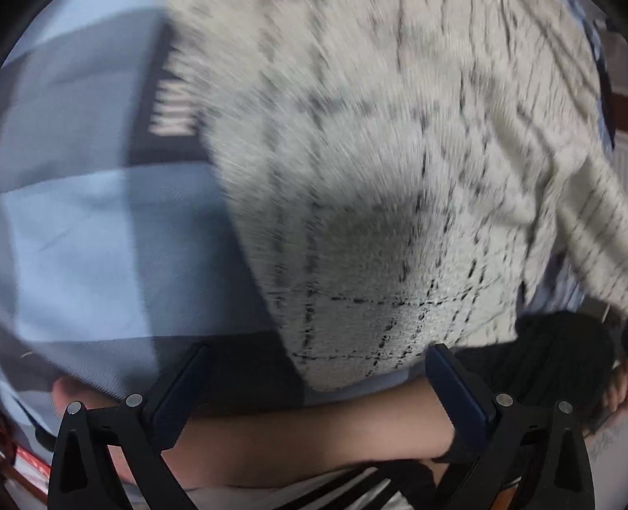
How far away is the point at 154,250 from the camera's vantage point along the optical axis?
8.5 centimetres

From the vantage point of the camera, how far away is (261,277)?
104 mm

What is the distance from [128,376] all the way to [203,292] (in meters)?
0.067

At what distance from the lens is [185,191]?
0.275 feet

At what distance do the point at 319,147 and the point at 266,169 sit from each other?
2.2cm

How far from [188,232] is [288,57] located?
77mm

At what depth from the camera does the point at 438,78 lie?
3.78 inches

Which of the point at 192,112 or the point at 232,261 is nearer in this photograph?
the point at 192,112

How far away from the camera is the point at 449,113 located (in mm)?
103

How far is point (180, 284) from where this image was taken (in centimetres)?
9.3

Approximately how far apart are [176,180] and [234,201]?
24 mm

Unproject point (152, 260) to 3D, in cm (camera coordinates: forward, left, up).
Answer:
(8.6, 6.4, -0.1)

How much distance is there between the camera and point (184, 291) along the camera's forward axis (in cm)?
9.4

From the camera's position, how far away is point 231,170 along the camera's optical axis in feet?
0.285

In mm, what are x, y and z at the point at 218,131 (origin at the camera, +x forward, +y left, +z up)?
(80, 35, 45)

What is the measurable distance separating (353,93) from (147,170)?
85 mm

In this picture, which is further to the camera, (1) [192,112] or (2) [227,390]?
(2) [227,390]

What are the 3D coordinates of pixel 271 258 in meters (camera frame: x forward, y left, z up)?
(0.102, 0.017, -0.001)

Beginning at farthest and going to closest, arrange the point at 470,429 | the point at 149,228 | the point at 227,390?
the point at 227,390 → the point at 149,228 → the point at 470,429

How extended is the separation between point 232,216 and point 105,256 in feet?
0.188

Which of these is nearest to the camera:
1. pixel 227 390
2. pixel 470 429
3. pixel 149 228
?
pixel 470 429

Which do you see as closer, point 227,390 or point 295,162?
point 295,162

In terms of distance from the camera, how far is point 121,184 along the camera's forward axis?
0.073 meters
